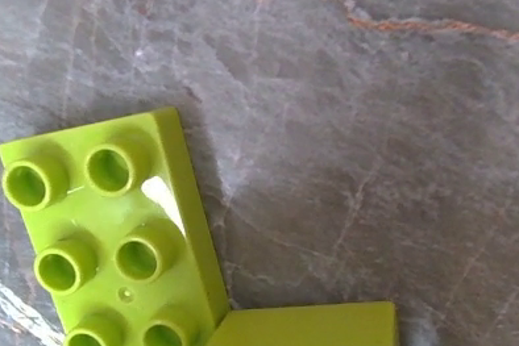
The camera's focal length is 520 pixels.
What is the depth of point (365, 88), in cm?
8.8
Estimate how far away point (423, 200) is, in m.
0.092
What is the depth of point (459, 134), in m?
0.088
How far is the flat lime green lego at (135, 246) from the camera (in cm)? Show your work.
True span ~ 3.2 cm
Endpoints: (35, 274), (208, 227)
Apparent span = sqrt((208 - 35)**2 + (274 - 227)**2) = 179 px
Distance = focal length * true span / apparent span = 520 * 3.2 / 179 = 9.3 cm
